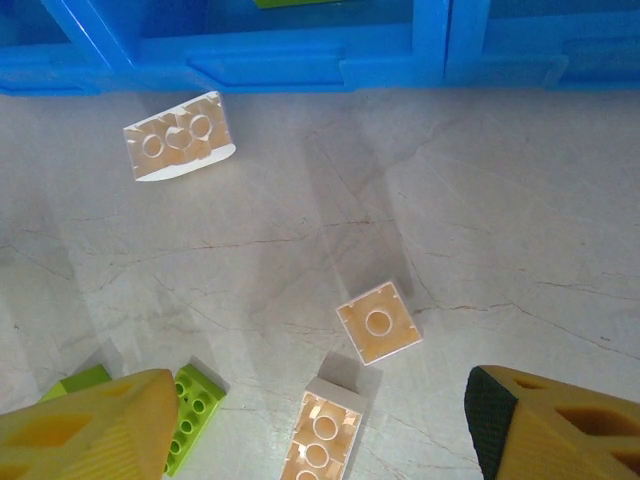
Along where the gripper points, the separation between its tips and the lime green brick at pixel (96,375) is 0.123 metres.
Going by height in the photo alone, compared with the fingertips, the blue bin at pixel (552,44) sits higher.
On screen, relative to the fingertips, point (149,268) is higher.
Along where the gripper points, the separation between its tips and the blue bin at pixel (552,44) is 0.085 metres.
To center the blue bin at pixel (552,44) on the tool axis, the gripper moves 0.081 metres right and 0.074 metres up.
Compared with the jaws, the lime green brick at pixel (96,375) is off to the left.
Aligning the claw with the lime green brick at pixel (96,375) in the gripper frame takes 0.146 metres left and 0.120 metres down.
